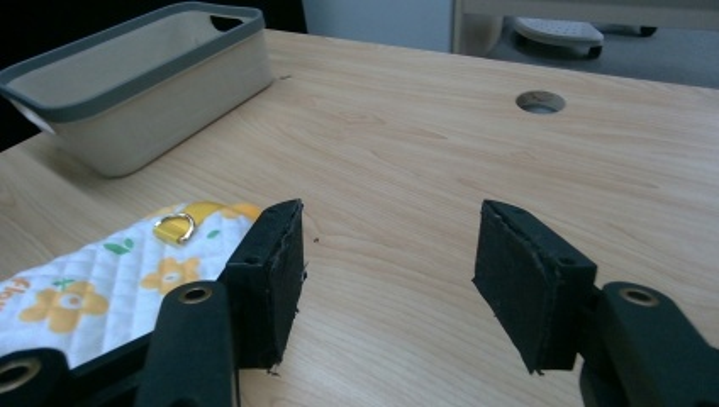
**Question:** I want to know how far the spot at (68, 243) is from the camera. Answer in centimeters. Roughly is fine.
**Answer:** It's roughly 33 cm from the lens.

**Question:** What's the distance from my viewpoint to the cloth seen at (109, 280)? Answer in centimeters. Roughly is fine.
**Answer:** Estimated at 19 cm.

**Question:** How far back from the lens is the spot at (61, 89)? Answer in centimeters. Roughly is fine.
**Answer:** Its depth is about 44 cm.

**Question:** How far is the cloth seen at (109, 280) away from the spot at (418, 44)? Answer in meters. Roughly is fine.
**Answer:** Close to 1.49 m.

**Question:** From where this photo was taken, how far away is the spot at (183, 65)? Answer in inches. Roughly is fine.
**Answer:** I'd say 15 in.

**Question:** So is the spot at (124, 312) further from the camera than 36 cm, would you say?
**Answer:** no

